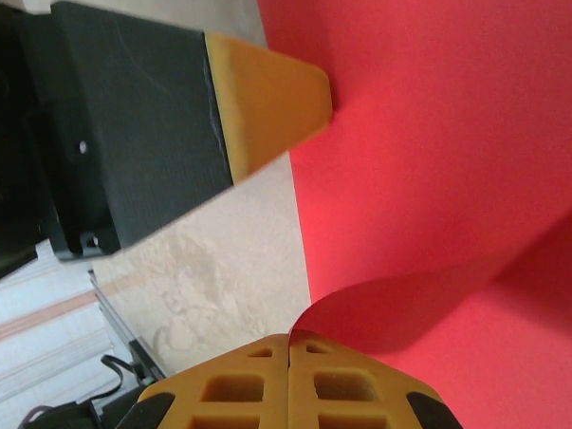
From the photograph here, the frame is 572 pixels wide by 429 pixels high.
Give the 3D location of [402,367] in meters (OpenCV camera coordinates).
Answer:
(0.040, 0.053, 0.127)

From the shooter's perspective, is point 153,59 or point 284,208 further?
point 284,208

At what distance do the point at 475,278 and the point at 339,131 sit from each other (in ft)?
0.189

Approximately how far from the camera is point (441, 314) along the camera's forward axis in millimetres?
108

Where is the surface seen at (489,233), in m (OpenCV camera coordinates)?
(0.050, 0.004, 0.090)

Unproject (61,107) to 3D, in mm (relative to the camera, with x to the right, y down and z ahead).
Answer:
(-56, -27, 93)

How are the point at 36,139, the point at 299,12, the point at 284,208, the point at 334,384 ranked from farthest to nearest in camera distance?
the point at 284,208, the point at 299,12, the point at 36,139, the point at 334,384

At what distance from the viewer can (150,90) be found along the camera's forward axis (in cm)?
8.7

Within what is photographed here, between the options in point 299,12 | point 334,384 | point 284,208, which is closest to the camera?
point 334,384

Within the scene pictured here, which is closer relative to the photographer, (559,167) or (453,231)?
(559,167)

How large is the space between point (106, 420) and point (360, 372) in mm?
428

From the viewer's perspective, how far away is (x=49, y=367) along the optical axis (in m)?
0.653

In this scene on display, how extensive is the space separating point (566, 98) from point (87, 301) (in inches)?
29.23

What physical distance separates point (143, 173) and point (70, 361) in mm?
735

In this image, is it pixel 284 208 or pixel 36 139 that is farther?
pixel 284 208

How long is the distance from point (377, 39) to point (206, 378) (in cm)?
9.0

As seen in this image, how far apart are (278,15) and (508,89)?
0.251ft

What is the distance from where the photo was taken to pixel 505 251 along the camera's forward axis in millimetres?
89

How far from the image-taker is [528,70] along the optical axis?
0.242 feet

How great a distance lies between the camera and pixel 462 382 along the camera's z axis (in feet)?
0.361

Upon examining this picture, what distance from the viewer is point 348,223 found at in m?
0.126

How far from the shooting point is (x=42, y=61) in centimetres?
9.0

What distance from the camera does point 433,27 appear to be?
85mm
